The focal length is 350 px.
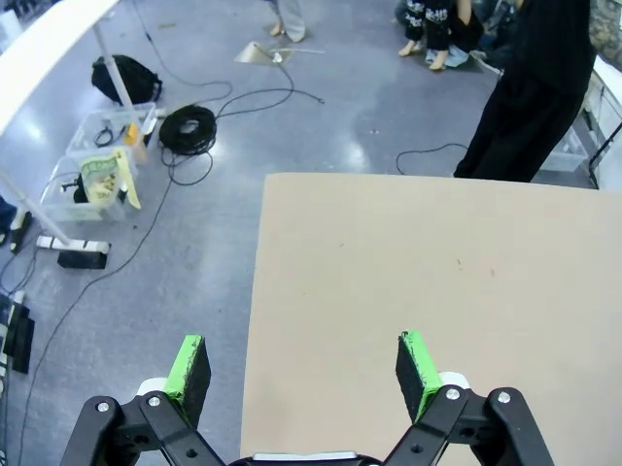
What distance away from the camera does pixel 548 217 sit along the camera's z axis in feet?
1.856

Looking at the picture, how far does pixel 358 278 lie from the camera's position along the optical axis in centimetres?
52.2

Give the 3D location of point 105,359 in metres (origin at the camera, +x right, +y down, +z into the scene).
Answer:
(-0.965, 0.574, 1.392)

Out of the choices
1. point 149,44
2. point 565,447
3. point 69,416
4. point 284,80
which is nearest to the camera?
point 565,447

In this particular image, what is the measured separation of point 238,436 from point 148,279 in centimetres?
85.4

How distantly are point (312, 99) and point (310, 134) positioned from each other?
319 millimetres

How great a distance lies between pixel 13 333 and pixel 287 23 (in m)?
2.820

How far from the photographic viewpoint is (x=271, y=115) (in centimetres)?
204.6

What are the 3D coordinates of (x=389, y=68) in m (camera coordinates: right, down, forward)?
(0.560, -1.208, 2.270)

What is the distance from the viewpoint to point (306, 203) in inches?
23.21

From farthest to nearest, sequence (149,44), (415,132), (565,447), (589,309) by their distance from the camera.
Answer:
(149,44), (415,132), (589,309), (565,447)

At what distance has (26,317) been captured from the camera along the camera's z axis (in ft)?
4.865

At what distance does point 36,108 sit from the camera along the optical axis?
2412 millimetres

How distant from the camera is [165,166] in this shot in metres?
1.908

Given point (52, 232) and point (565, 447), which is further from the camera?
point (52, 232)

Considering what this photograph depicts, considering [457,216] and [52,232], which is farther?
[52,232]

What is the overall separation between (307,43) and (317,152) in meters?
1.212

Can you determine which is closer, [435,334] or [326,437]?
[326,437]

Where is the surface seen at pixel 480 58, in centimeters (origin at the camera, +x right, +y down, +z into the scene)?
(132.0, -139.3, 226.8)

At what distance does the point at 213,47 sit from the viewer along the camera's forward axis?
2499 mm

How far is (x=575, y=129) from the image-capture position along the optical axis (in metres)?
2.104

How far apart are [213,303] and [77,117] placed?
2032 millimetres

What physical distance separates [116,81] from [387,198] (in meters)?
2.065
